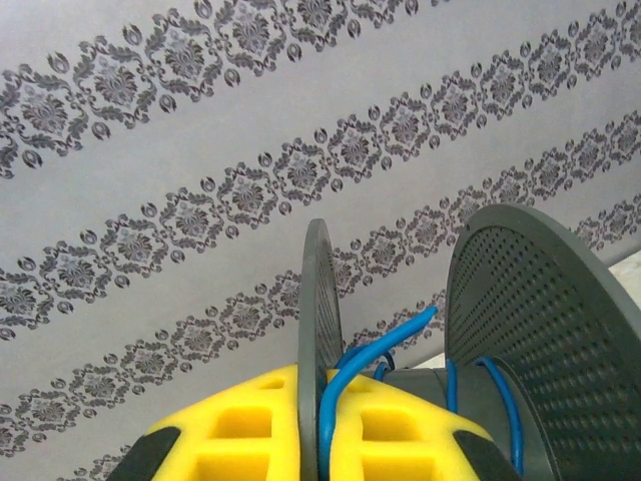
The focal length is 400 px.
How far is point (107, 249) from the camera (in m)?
0.374
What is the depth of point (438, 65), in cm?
39.2
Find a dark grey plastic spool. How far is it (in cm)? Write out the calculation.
Position in the image: (535, 305)
Endpoints: (543, 214), (543, 442)
Apparent span = 442 - 214 = 228 px
Actual span ≈ 6.6 cm
Distance = focal length × actual span / apparent span = 400 × 6.6 / 228 = 11.6 cm
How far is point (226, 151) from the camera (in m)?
0.369
